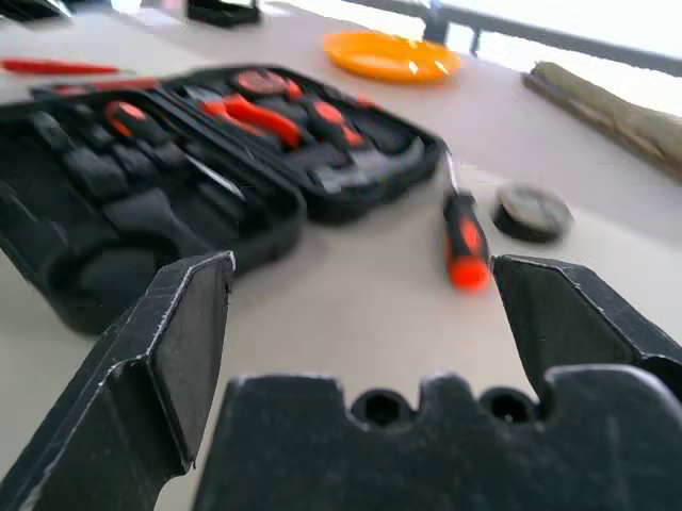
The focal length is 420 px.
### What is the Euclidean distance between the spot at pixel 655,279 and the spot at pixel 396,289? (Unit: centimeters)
Around 17.3cm, point to point.

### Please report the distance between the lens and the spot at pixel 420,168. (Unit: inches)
I'd estimate 11.9in.

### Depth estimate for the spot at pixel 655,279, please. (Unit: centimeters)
26.8cm, roughly.

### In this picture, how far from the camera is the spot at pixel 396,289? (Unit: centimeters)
Looks like 23.8cm.

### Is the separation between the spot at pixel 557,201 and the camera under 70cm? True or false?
true

